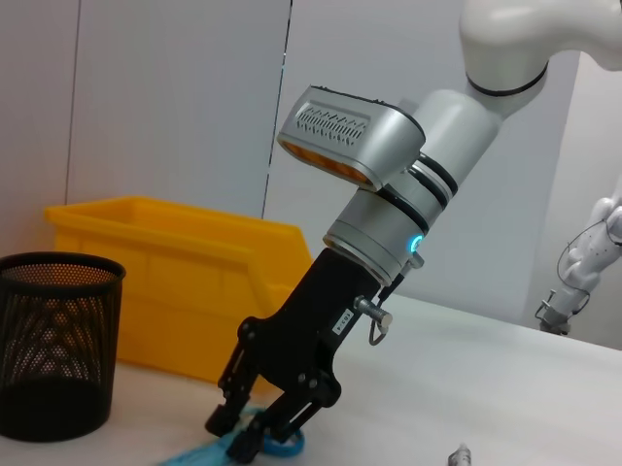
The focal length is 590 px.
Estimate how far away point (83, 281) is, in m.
0.434
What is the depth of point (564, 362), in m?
0.672
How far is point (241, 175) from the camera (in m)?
0.847
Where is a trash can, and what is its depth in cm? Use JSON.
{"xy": [59, 296], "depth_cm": 36.0}
